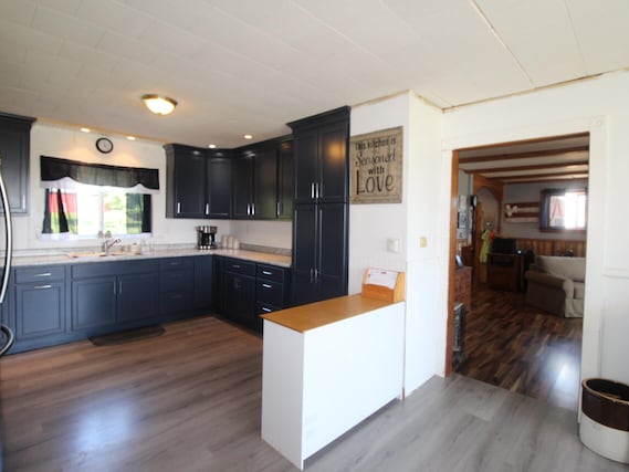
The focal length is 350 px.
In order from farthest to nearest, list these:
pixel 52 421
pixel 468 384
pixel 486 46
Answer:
pixel 468 384 > pixel 52 421 > pixel 486 46

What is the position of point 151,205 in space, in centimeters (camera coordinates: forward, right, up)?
(494, -231, 44)

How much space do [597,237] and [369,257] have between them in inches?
62.3

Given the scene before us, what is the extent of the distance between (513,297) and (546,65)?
17.3 ft

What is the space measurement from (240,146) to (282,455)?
4.01m

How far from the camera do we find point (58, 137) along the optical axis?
4135mm

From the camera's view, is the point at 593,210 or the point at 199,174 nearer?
the point at 593,210

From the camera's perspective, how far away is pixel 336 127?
3.20 meters

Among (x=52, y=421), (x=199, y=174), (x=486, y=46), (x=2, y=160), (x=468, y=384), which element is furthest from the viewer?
(x=199, y=174)

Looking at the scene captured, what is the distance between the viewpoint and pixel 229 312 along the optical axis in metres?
4.68

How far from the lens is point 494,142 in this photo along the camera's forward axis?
2.80 metres

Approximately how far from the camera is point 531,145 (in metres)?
4.30

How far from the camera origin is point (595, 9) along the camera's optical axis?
5.35ft

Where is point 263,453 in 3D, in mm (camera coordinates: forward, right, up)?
(2091, -306, -1313)

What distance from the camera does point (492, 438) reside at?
2.27 m

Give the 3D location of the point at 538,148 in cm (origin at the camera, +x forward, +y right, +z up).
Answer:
(451, 294, 114)

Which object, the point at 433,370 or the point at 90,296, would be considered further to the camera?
the point at 90,296

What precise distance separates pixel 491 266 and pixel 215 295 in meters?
5.56

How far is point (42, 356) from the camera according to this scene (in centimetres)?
347

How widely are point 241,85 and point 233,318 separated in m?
3.04

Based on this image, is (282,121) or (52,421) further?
(282,121)

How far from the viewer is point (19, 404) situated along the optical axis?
2583 mm

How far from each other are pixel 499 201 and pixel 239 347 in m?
7.23
